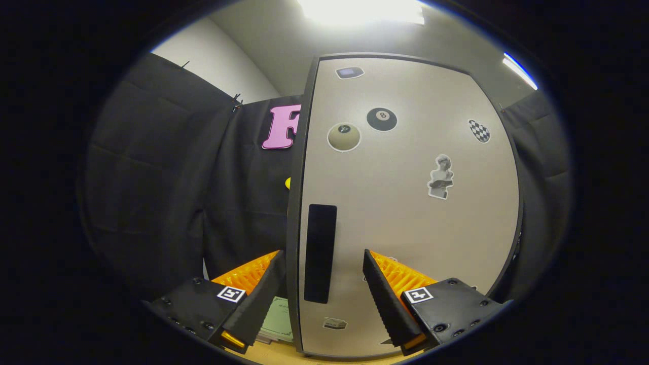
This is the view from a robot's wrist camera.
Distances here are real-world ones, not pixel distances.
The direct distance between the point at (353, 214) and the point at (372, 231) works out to 33 mm.
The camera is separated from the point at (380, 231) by 171 mm.
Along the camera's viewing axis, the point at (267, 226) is 615 mm out.
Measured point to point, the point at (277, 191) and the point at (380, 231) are 531 mm apart.
